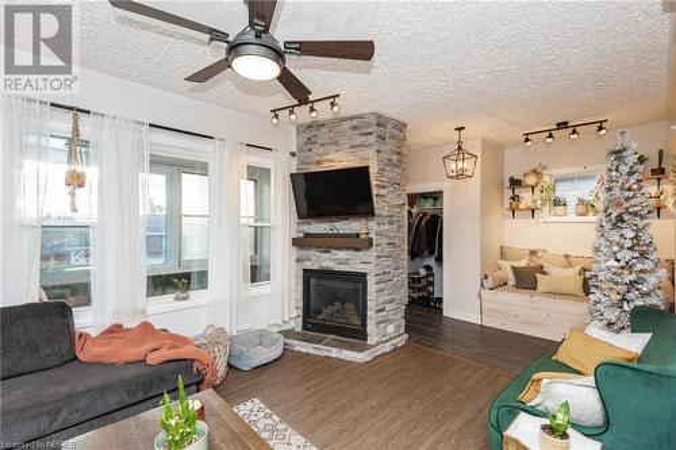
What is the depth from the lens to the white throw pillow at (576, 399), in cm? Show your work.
Edges: (527, 405), (603, 405)
True size parallel to the image plane ≈ 36.0 cm
Size in pixels = 603 - 527 = 76 px
Focal length ≈ 330 px
Distance = focal length * true size / size in pixels = 330 * 36.0 / 76 = 156.3 cm
